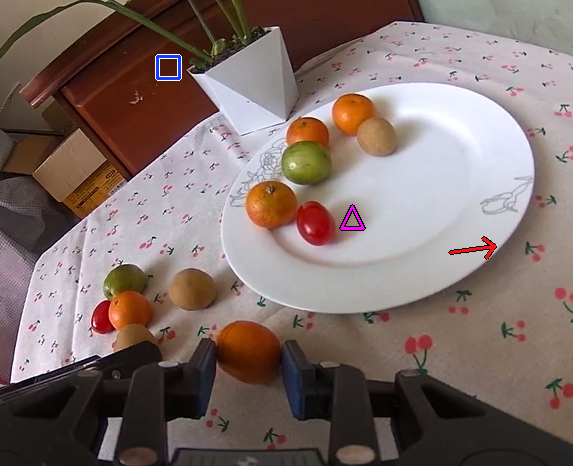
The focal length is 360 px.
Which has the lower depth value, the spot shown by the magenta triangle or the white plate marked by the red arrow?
The white plate marked by the red arrow, by the look of it.
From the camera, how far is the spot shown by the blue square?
About 362mm from the camera.
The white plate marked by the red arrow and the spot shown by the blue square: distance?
Approximately 359mm.
